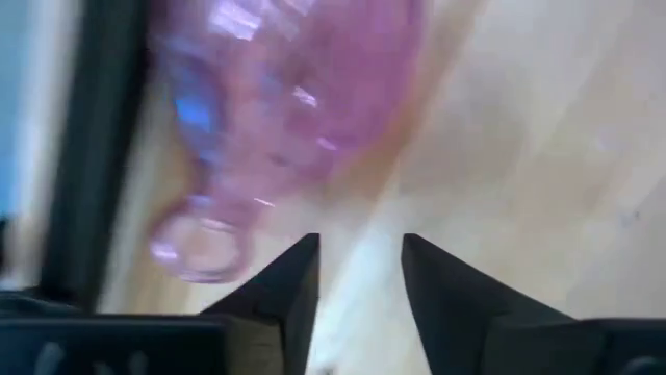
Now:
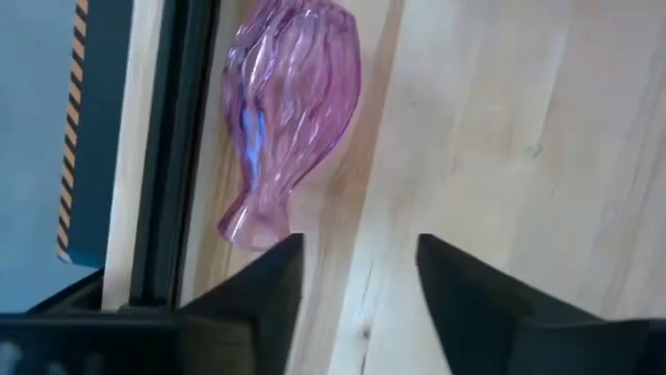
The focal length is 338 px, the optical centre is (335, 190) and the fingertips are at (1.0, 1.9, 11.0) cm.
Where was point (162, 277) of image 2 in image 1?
[76, 273]
